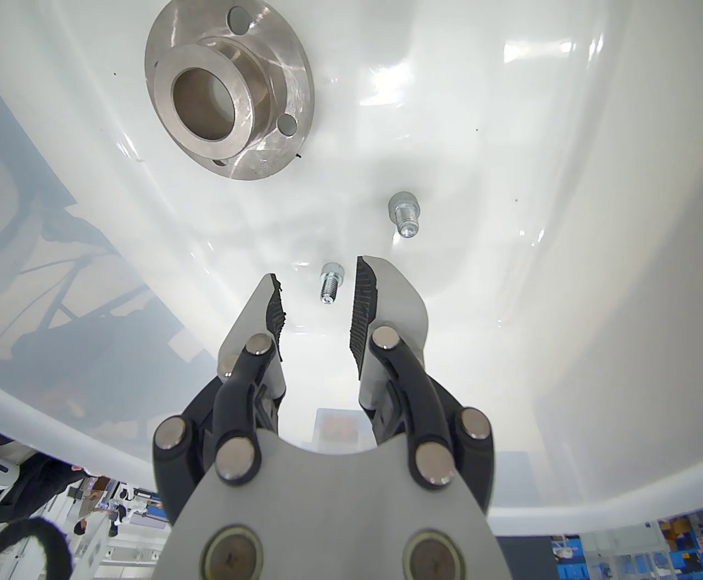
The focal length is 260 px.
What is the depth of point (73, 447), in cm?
8.5
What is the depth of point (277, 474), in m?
0.055
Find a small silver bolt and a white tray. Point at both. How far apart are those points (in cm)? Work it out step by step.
Small silver bolt: at (333, 282), depth ≈ 13.6 cm
White tray: at (520, 275), depth ≈ 12.9 cm
Gap across the image ≈ 9.6 cm
Depth gap = 13.6 - 12.9 = 0.7 cm
Distance = √(gap across the image² + depth gap²) = √(9.6² + 0.7²) = 9.6 cm
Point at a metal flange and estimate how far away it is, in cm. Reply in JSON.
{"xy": [229, 87], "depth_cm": 6.9}
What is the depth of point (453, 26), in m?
0.069
